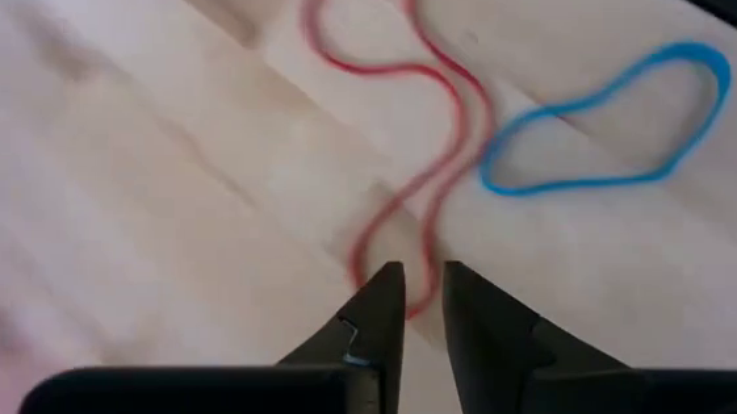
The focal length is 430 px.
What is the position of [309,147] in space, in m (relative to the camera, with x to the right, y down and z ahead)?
(-0.022, -0.022, 0.160)

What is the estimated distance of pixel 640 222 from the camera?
0.127 meters

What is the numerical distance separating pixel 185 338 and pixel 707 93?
0.199 meters

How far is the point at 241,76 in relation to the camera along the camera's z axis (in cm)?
17.1

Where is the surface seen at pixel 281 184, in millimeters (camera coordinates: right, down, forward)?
(-32, -8, 161)

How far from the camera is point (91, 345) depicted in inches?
6.98

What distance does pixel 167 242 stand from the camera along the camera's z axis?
17.2 centimetres

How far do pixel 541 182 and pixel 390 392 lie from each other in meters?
0.093

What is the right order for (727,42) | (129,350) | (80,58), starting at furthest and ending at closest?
(80,58) > (129,350) > (727,42)

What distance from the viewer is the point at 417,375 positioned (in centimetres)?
14.1

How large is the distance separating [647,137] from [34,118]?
0.810 feet

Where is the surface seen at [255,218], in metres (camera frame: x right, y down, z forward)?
(-0.042, 0.004, 0.163)

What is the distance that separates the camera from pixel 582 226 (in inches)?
5.18

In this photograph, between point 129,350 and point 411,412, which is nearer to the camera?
point 411,412

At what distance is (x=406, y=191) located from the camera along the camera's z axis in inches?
5.83

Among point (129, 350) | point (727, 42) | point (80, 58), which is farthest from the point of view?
point (80, 58)

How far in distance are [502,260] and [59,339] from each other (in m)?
0.182

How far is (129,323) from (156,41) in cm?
11.7

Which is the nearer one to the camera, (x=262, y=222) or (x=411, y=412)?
(x=411, y=412)

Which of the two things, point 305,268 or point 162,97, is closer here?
point 305,268

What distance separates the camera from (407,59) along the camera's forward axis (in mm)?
153

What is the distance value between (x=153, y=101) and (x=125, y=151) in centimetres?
2.4

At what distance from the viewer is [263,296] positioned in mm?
159
